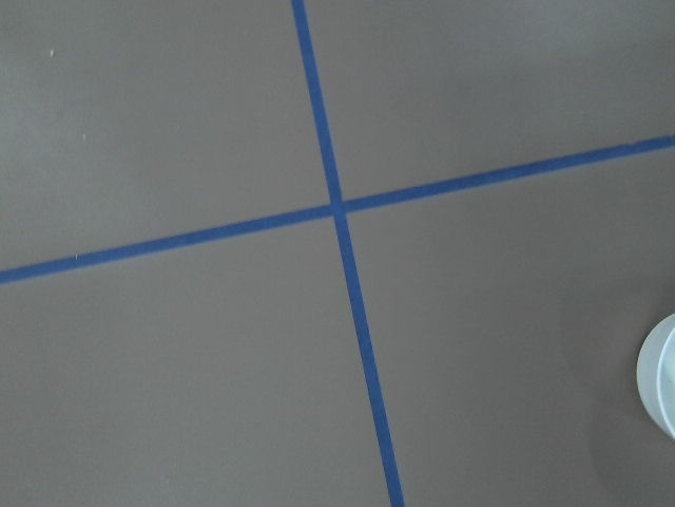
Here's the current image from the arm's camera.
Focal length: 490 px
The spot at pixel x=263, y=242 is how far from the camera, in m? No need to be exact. 0.38 m
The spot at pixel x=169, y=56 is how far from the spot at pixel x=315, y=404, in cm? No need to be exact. 30 cm
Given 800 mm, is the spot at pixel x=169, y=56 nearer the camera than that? yes
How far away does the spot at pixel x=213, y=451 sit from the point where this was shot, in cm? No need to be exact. 37 cm
